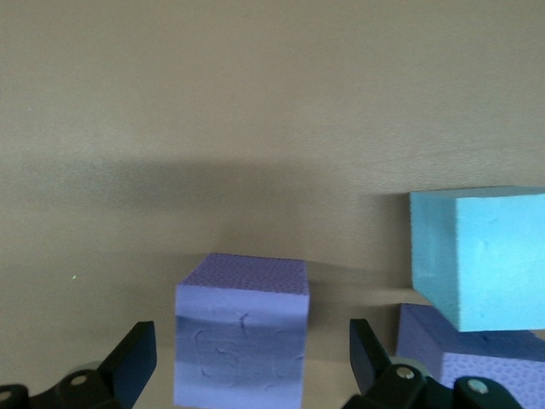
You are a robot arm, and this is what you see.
Let me know the depth of the point at (x=116, y=152).
[a] 20.7 cm [b] 13.0 cm
Answer:
[a] 20.7 cm
How far off is the point at (x=463, y=393) from whoever took this picture?
[a] 4.9 cm [b] 17.6 cm [c] 9.2 cm [d] 33.5 cm
Answer:
[c] 9.2 cm
Estimate the distance from the camera to the point at (x=530, y=107).
[a] 31.3 cm [b] 18.8 cm
Answer:
[b] 18.8 cm
Can you tell how far the point at (x=353, y=15) is from the camera?
[a] 9.0 cm [b] 13.1 cm [c] 19.0 cm
Answer:
[c] 19.0 cm
Less than 20 cm between the lens and the point at (x=262, y=308)?
[a] Yes [b] No
Answer:
[a] Yes
Let me know the depth of the point at (x=292, y=72).
[a] 9.7 cm [b] 19.5 cm
Answer:
[b] 19.5 cm
Say how far the point at (x=292, y=72) is from the point at (x=463, y=393).
[a] 17.3 cm [b] 26.3 cm
Answer:
[a] 17.3 cm
So how far away from us is the point at (x=189, y=130) in this picture?
[a] 20.3 cm [b] 71.6 cm [c] 38.1 cm
Answer:
[a] 20.3 cm
